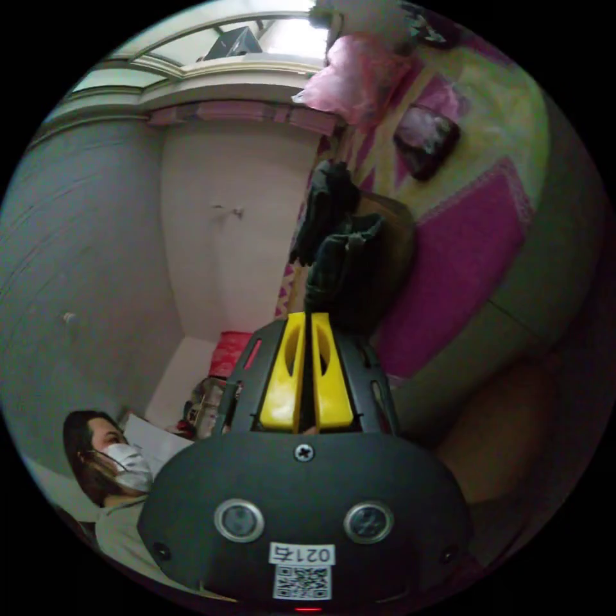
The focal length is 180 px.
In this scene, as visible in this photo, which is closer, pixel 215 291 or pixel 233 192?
pixel 233 192

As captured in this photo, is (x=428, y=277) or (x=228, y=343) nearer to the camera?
(x=428, y=277)

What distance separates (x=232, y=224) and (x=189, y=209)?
0.80m

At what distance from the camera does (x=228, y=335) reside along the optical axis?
150.91 inches

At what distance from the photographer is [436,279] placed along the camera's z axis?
0.22 metres

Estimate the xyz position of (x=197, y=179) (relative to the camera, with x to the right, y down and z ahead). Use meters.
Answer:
(-1.618, -1.951, 1.953)

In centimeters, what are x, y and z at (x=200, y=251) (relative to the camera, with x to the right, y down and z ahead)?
(-182.1, -103.3, 267.5)

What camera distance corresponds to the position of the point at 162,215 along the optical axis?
2213 mm

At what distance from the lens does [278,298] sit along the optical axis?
10.800ft

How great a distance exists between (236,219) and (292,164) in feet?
3.69

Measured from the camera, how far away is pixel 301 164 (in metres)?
1.90

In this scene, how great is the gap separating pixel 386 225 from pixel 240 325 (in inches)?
149.51

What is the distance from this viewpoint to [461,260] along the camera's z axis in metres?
0.18

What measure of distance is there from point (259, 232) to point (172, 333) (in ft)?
9.82

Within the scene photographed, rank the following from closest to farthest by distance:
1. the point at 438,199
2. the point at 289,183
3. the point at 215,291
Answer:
1. the point at 438,199
2. the point at 289,183
3. the point at 215,291

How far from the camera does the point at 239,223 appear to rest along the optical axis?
242.0 centimetres

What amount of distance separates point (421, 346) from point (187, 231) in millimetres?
3367

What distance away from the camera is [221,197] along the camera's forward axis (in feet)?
7.08

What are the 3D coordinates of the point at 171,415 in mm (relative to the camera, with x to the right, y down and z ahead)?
(-2638, 1980, 2598)

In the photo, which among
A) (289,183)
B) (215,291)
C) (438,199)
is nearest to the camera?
(438,199)

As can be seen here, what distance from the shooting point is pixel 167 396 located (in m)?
2.83

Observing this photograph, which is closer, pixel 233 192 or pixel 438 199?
pixel 438 199

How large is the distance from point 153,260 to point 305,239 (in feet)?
10.49
